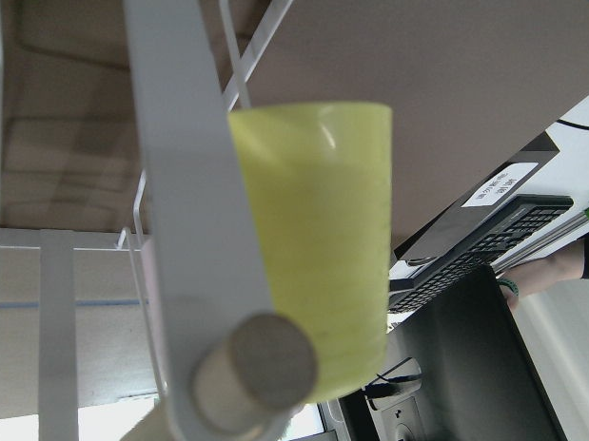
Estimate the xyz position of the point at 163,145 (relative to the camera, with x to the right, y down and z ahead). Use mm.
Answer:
(-25, -14, 85)

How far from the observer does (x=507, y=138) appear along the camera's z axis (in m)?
0.348

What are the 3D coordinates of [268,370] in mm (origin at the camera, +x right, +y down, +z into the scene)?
(-4, 22, 64)

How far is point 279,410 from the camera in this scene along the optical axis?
0.207 ft

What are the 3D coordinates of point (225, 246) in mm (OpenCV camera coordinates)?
(-12, 5, 78)

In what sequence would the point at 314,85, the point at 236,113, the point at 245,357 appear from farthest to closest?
the point at 314,85 → the point at 236,113 → the point at 245,357

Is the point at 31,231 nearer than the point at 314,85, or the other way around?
the point at 314,85

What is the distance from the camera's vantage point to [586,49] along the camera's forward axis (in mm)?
281

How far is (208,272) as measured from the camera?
0.074 m

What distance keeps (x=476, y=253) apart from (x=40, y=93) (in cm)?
77.4

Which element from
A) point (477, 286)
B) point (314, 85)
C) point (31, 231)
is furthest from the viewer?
point (477, 286)

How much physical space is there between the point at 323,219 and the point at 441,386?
52.3cm

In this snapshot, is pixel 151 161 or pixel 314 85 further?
pixel 314 85

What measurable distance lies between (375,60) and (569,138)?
1.521 feet

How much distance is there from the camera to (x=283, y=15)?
7.60 inches

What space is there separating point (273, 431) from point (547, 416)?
462 mm

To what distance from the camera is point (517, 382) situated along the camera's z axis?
454 millimetres

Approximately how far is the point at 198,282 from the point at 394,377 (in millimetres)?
658

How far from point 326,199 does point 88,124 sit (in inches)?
6.60

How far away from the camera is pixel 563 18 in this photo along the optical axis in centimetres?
25.3

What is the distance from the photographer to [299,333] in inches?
2.58

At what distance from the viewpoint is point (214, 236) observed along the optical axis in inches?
3.07

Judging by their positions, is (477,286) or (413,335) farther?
(413,335)
